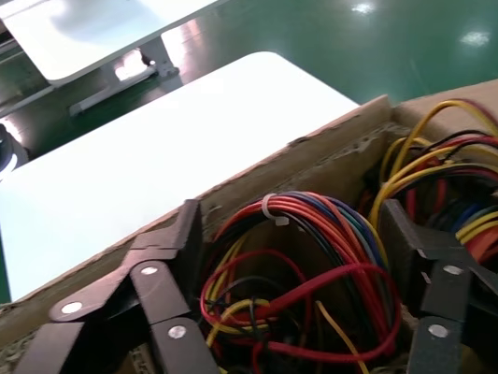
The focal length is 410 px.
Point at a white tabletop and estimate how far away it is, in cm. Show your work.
Location: (144, 160)
Edges: (1, 243), (305, 72)
Size in the image = √((305 − 1)² + (243 − 72)²) = 349 px
True size ≈ 59.3 cm
Distance = focal length × true size ÷ size in the image = 410 × 59.3 ÷ 349 = 69.7 cm
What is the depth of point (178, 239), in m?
0.134
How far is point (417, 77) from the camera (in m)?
1.772
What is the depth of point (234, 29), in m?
2.378
